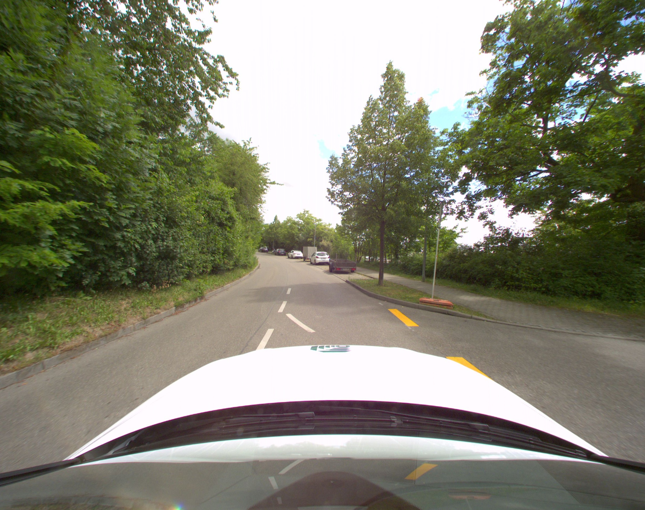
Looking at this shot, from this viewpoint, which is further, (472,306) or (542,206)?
(542,206)

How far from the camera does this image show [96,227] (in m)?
4.60

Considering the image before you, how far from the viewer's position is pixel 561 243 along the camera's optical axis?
10.5 metres

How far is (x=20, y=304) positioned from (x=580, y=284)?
13.6 metres

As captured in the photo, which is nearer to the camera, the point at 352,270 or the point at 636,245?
the point at 636,245

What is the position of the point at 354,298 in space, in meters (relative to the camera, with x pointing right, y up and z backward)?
(0.93, -1.49, -8.01)

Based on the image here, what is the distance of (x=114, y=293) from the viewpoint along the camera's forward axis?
5.81 metres

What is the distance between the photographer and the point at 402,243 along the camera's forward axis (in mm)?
20976

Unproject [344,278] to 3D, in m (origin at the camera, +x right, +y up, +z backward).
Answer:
(1.02, -1.42, -14.22)

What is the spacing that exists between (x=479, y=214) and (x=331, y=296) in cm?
898

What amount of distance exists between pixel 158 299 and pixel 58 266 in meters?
2.57

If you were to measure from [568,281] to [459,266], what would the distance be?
3.78 meters

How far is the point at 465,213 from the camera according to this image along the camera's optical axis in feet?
38.8

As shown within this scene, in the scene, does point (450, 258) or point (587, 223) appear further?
point (450, 258)

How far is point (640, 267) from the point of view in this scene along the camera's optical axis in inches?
299

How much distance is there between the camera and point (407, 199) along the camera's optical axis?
29.3 ft

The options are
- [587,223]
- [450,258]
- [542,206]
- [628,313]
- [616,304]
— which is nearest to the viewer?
[628,313]

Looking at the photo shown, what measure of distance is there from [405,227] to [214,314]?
295 inches

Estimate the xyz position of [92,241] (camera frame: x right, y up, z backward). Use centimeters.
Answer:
(-453, 24, -465)

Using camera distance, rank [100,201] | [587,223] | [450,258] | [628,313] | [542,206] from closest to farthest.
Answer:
[100,201] → [628,313] → [587,223] → [450,258] → [542,206]

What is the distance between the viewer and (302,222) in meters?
53.1

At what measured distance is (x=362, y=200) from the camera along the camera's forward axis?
10.3m

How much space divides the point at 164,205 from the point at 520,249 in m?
12.0
